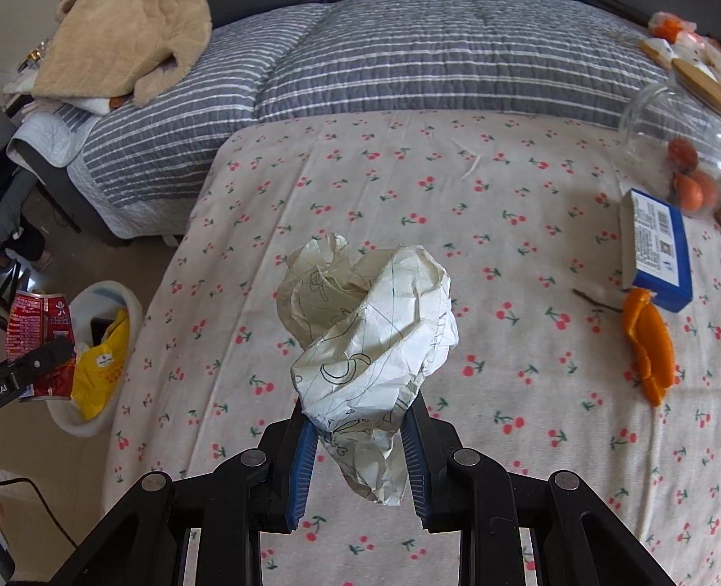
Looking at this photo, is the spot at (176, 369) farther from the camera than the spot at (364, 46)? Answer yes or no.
No.

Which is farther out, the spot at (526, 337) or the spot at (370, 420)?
The spot at (526, 337).

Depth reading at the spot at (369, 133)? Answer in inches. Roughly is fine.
11 inches.

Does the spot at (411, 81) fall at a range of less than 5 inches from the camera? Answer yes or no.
No.

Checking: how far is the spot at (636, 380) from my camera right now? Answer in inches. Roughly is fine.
6 inches.

